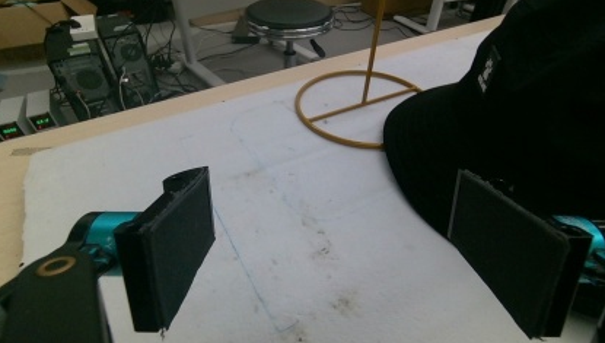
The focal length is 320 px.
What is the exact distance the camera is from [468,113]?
0.26 m

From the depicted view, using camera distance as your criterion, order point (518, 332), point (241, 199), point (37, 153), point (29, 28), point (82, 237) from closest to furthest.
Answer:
point (82, 237) → point (518, 332) → point (241, 199) → point (37, 153) → point (29, 28)

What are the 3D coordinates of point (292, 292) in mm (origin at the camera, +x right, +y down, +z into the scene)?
(-7, 78, 205)

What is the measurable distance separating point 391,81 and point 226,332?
0.35 m

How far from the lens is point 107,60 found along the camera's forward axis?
1290mm

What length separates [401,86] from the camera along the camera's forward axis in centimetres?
39.8

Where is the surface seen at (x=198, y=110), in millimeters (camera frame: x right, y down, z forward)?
(-117, -69, 357)

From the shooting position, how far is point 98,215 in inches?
3.13

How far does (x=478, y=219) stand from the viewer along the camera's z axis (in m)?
0.09

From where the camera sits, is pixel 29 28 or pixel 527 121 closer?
pixel 527 121

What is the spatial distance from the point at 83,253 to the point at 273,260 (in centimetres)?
16.4

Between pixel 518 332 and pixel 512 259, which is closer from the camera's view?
pixel 512 259

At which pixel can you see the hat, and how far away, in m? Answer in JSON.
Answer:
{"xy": [518, 105], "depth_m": 0.210}

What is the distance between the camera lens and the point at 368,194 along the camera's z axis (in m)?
0.27

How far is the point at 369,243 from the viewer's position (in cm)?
23.3

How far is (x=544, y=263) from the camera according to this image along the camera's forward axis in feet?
0.22

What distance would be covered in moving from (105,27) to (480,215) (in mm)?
1697

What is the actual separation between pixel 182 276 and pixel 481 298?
0.20 meters
